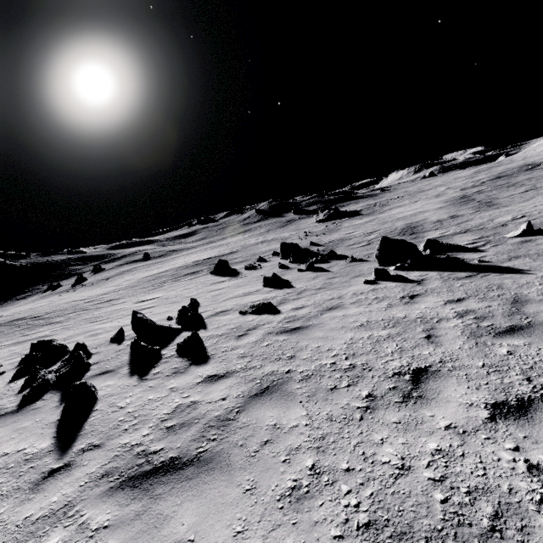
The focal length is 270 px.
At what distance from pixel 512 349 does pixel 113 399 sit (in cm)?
653

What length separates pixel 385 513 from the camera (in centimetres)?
215

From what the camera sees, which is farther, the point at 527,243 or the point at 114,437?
the point at 527,243

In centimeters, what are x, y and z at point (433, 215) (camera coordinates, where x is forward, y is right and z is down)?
(2530, 1506, -526)

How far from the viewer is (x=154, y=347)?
654 cm

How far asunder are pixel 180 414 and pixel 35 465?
1.76 meters

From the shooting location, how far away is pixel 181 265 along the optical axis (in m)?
35.2

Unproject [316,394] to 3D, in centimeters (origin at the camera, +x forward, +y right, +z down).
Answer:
(385, 63, 175)

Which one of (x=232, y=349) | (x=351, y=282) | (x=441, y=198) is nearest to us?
(x=232, y=349)

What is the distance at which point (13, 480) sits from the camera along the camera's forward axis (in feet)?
10.5

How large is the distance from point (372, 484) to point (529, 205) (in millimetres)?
23812

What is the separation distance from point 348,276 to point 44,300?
127 ft

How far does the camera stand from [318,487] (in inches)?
97.3

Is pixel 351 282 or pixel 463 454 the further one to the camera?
pixel 351 282

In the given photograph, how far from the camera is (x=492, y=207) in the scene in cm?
2134

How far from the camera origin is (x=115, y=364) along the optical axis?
6.44 m

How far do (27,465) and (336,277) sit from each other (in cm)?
1089

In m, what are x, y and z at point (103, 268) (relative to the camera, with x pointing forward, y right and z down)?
(58.81, -36.30, -0.64)

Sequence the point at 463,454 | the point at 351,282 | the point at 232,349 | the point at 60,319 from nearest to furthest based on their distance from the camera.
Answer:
the point at 463,454 → the point at 232,349 → the point at 351,282 → the point at 60,319

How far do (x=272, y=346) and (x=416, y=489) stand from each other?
371cm

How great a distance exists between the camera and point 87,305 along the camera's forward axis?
2109cm

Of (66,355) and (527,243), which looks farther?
(527,243)

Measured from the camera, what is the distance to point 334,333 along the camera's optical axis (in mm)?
5906
